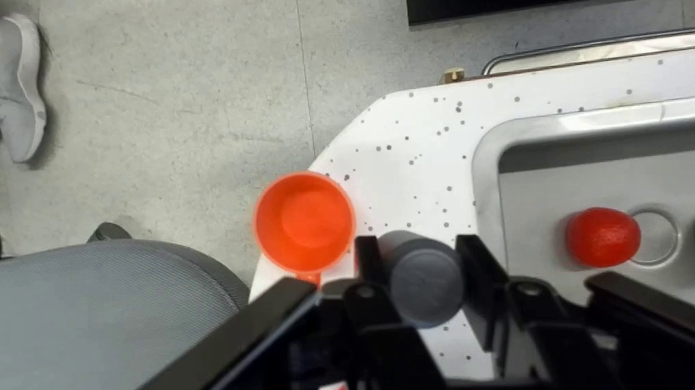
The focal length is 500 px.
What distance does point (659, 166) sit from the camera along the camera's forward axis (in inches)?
13.62

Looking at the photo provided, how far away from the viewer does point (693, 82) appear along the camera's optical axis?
11.07 inches

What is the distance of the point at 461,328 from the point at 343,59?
606 millimetres

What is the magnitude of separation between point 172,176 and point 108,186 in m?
0.124

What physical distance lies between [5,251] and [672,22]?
119.9 cm

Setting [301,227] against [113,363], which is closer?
[301,227]

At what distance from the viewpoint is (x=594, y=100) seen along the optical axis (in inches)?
11.37

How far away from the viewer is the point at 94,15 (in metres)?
0.871

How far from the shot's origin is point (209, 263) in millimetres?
452

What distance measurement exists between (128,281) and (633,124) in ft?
1.323

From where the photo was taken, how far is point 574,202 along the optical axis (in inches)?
13.88

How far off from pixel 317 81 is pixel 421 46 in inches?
6.89

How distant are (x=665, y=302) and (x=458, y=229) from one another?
7.07 inches

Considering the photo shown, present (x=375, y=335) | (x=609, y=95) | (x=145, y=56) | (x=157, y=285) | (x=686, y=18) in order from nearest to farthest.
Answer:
(x=375, y=335)
(x=609, y=95)
(x=157, y=285)
(x=686, y=18)
(x=145, y=56)

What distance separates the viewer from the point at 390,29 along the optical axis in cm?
81.1

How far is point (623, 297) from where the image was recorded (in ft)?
0.393

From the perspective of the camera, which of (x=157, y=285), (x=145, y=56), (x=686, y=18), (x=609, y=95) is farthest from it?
(x=145, y=56)

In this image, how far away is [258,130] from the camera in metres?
0.845

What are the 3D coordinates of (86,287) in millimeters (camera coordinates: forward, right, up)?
(445, -235, -84)

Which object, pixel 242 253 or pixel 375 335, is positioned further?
pixel 242 253

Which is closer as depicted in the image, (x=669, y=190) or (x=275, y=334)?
(x=275, y=334)

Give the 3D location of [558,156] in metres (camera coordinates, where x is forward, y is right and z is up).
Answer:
(0.346, 0.144, 0.026)

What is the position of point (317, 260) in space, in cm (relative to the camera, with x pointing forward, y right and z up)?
(28.6, -1.8, -3.8)
